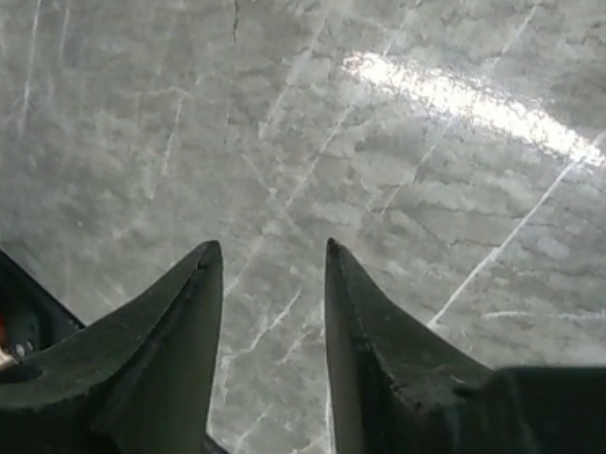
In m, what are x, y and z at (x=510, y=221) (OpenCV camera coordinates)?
(0.069, -0.002, 0.216)

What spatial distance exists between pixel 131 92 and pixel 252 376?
161mm

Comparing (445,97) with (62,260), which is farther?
(62,260)

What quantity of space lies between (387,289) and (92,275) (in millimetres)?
237

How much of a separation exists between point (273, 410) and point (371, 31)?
20.1 cm

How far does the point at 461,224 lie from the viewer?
22.9cm

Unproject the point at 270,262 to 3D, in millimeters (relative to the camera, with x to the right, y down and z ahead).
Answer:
(-15, 16, 302)

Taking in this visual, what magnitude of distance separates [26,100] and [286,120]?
22.8 cm

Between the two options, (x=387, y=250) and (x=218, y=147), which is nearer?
(x=387, y=250)

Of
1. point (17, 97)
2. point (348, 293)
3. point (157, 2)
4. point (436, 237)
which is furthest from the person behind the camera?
point (17, 97)

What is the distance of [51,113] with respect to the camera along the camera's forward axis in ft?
1.294

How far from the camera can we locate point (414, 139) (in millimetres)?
230

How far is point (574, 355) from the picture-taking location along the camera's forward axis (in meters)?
0.217

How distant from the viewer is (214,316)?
0.480 ft

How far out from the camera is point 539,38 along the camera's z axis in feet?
0.625

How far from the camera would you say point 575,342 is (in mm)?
215

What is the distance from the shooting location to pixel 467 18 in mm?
203

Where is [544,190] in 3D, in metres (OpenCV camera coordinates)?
(0.077, -0.012, 0.205)

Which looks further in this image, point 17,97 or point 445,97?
point 17,97

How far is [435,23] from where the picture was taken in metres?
0.210

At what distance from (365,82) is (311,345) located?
0.419 ft

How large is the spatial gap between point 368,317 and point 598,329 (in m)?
0.140

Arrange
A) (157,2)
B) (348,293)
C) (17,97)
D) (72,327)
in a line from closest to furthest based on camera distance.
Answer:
(348,293), (157,2), (17,97), (72,327)
